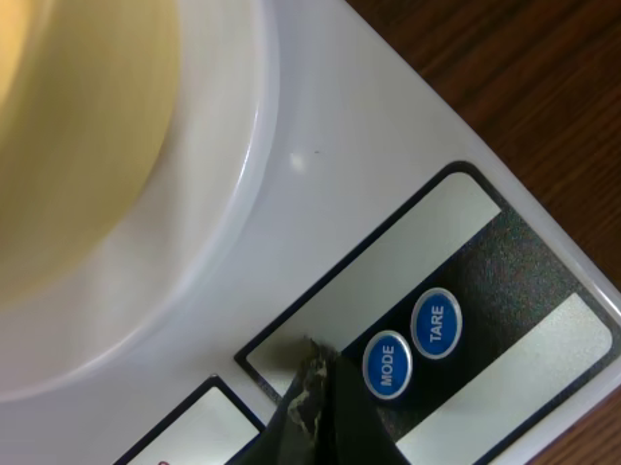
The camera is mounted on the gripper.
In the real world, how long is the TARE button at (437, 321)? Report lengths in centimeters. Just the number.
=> 1.6
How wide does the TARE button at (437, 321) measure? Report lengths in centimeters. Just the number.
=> 1.1
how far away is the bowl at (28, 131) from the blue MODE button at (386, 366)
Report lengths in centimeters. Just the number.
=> 9.0
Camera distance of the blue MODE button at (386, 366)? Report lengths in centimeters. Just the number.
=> 9.7
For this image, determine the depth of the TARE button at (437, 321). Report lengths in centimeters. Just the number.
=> 9.6
